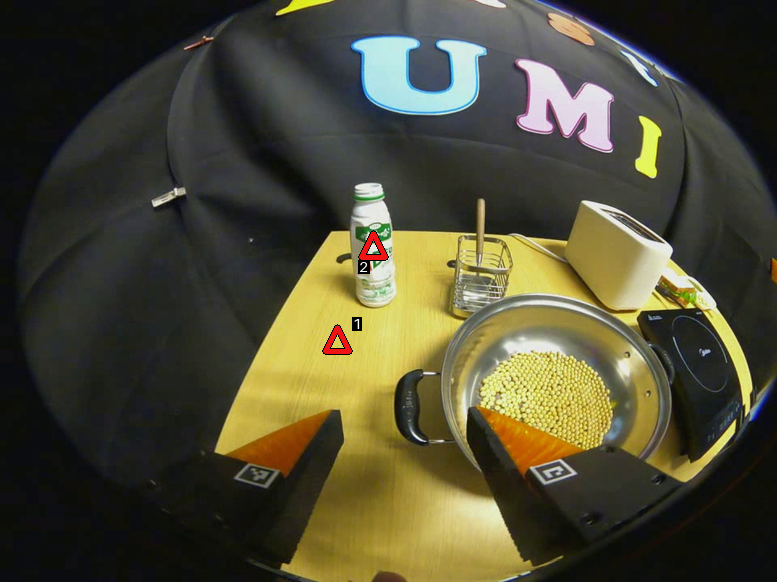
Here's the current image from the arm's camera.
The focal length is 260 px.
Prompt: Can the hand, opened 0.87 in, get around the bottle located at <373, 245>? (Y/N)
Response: N

